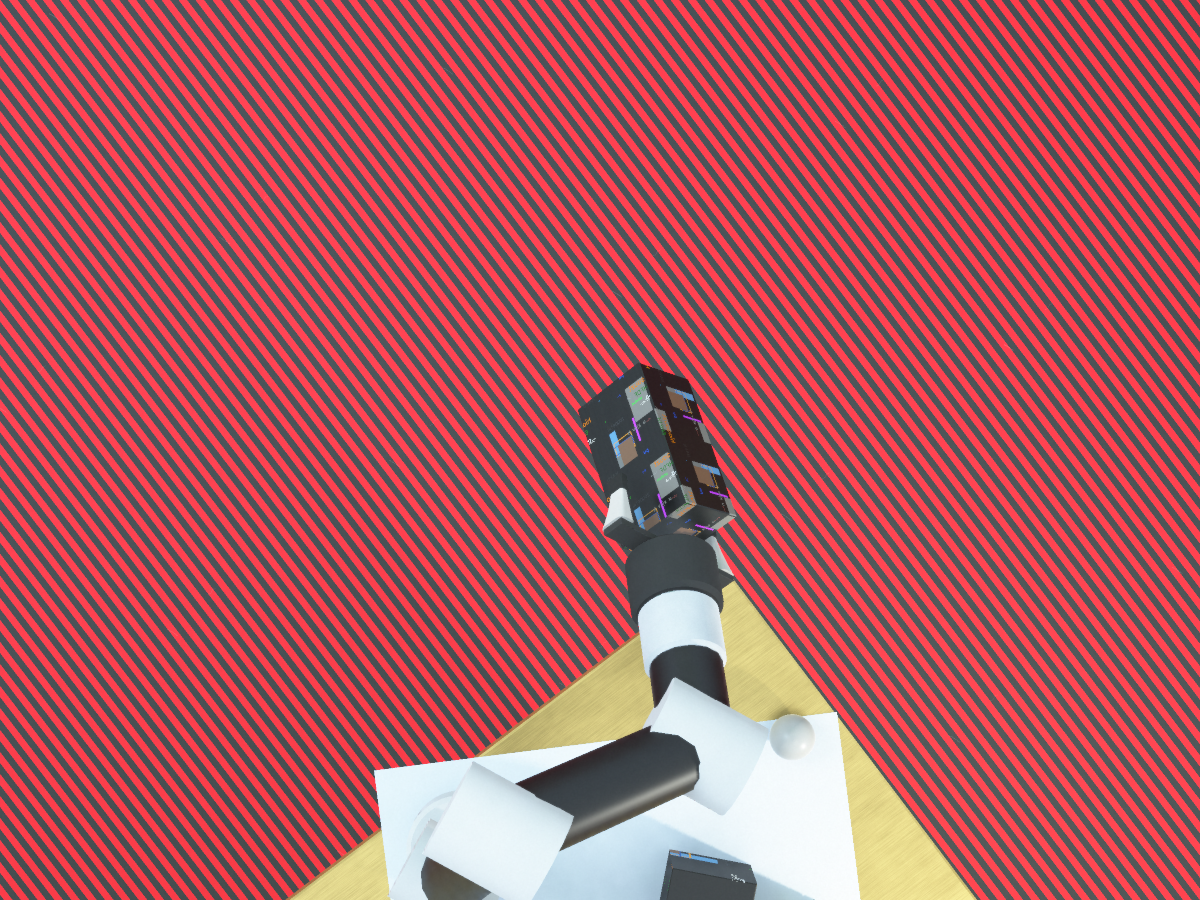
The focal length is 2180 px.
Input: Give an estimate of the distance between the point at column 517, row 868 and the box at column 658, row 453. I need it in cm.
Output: 40
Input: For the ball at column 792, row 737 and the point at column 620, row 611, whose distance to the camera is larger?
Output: point at column 620, row 611
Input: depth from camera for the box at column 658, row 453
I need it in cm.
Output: 170
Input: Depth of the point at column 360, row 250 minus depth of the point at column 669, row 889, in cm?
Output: 82
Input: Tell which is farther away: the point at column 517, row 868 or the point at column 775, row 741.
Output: point at column 775, row 741
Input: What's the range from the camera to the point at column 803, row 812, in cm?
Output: 190
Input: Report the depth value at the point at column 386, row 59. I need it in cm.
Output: 264
